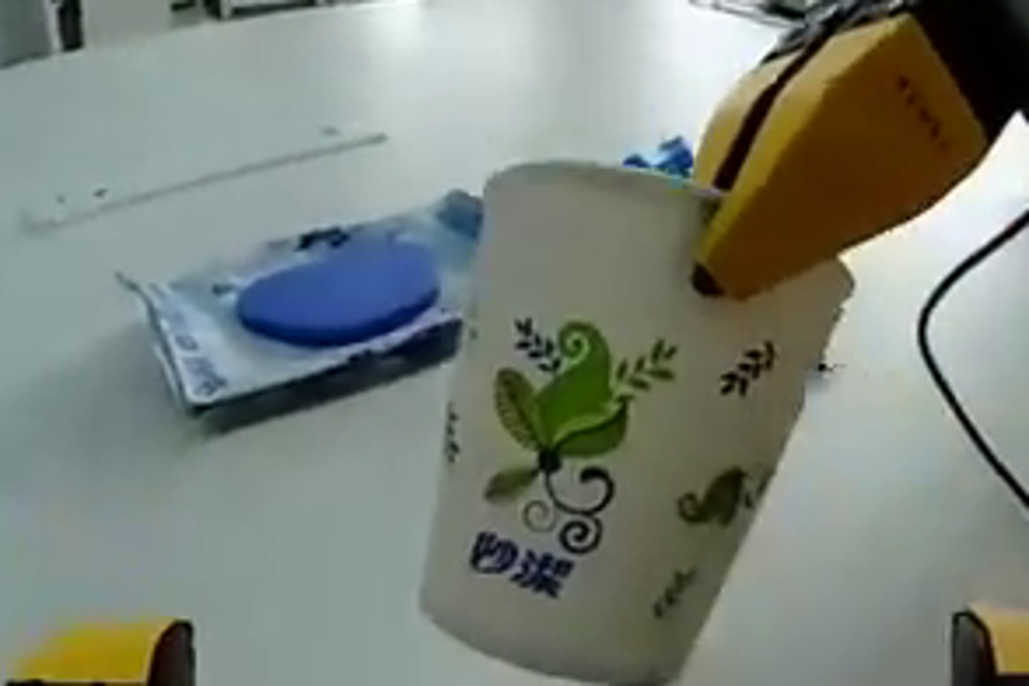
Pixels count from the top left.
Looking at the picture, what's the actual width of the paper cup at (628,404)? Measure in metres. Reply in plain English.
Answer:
About 0.057 m, judging by the image.
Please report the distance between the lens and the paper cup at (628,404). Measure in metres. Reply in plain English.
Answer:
Around 0.111 m.
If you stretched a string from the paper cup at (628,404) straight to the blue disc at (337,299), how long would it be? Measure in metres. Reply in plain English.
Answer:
It's about 0.260 m.
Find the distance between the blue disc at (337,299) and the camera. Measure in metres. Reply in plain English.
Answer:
0.341 m or so.
